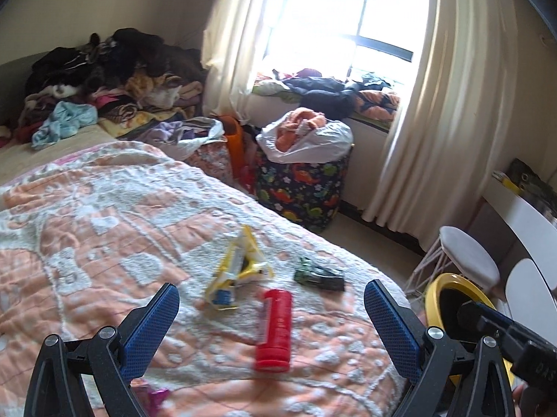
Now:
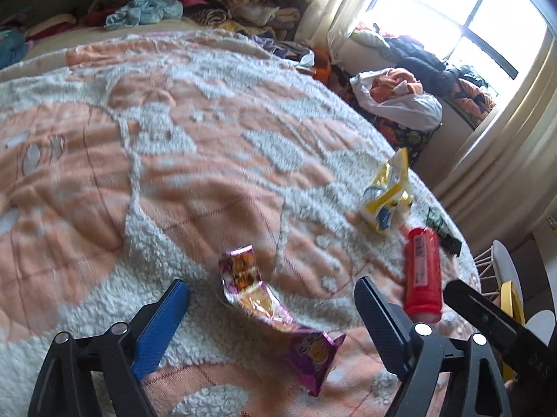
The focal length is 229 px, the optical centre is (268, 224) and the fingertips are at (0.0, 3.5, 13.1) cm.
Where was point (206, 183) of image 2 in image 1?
[95, 309]
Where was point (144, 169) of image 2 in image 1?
[64, 305]
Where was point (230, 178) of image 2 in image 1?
[107, 302]
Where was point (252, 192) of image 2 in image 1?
[118, 309]
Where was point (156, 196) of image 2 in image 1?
[72, 321]
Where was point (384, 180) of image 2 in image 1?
[228, 264]
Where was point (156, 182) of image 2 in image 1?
[71, 312]
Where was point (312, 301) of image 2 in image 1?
[164, 370]
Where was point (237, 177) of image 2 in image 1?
[112, 300]
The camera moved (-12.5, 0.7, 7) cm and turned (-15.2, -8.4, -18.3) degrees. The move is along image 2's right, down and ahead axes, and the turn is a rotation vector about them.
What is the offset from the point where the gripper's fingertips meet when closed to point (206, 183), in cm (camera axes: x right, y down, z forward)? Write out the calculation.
Same point in image 1: (95, 309)
Lens distortion: too large to triangulate
Depth by eye ≈ 13.9 cm
Right of the camera ≈ -3.9 cm
Down from the camera ≈ -2.6 cm
From the fingertips = (right, down, depth) - fingertips = (-3.9, -2.6, 13.9) - (0.0, 3.5, 13.1) = (-3.9, -6.1, 0.8) cm
Between the fingers? no
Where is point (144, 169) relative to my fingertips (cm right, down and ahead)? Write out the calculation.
Same point in image 1: (64, 305)
Lens distortion: too large to triangulate
Depth by eye ≈ 13.3 cm
Right of the camera ≈ -8.2 cm
Down from the camera ≈ -3.7 cm
From the fingertips = (right, down, depth) - fingertips = (-8.2, -3.7, 13.3) - (0.0, 3.5, 13.1) = (-8.2, -7.2, 0.2) cm
Between the fingers? no
